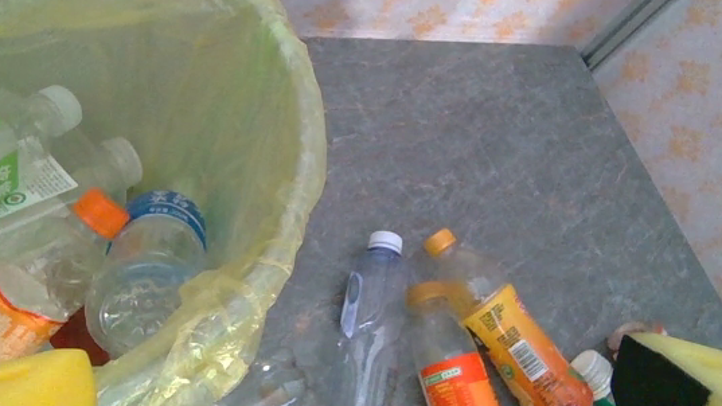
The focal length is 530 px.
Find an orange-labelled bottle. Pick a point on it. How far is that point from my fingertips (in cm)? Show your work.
Where the fingertips would meet: pixel (351, 362), depth ≈ 9.4 cm
Orange-labelled bottle: pixel (553, 394), depth ≈ 46.5 cm
Ahead = object depth - fingertip depth = 46.5 - 9.4 = 37.1 cm
Right of the fingertips ≈ 18.4 cm
Down from the fingertips ≈ 16.7 cm
Distance = √(ahead² + right² + down²) = √(37.1² + 18.4² + 16.7²) = 44.7 cm
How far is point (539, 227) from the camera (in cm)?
63.2
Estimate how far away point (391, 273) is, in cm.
48.6
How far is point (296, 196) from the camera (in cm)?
21.6
